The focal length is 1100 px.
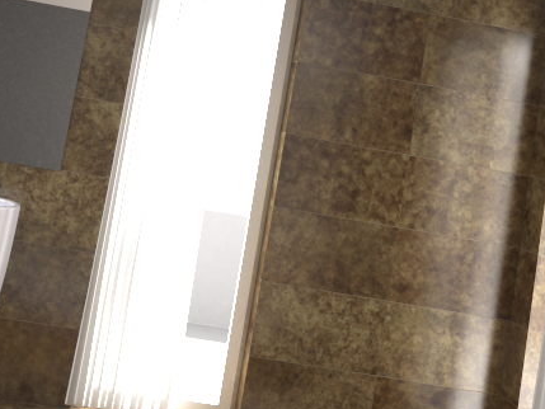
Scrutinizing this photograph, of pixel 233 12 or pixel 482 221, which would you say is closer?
pixel 233 12

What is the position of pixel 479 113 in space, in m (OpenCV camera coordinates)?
(1.04, -0.46, 5.66)

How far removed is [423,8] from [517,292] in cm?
147

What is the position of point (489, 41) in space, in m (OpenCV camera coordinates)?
(1.10, -0.83, 5.64)

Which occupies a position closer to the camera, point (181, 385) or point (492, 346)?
point (492, 346)

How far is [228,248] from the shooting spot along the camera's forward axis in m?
8.11

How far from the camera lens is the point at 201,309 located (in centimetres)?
812

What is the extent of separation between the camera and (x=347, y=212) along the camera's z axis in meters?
5.58

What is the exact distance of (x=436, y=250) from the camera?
224 inches

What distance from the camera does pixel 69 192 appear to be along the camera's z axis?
208 inches

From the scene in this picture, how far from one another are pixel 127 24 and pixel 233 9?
20.6 inches

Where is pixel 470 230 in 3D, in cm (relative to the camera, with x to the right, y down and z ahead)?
(98, 11, 572)

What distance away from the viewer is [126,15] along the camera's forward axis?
5.24 metres

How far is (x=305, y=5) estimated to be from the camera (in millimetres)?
5437

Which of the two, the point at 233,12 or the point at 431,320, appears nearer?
the point at 233,12

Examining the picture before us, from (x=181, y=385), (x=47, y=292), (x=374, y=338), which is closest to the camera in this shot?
(x=47, y=292)

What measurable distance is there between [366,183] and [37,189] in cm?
161

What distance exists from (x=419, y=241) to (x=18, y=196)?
6.49 feet

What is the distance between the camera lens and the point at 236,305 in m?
5.62

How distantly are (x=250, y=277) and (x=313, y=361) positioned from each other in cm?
49

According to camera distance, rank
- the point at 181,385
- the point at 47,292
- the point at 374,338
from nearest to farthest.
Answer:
1. the point at 47,292
2. the point at 374,338
3. the point at 181,385

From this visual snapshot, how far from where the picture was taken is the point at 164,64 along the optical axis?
5269mm

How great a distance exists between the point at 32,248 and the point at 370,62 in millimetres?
1876
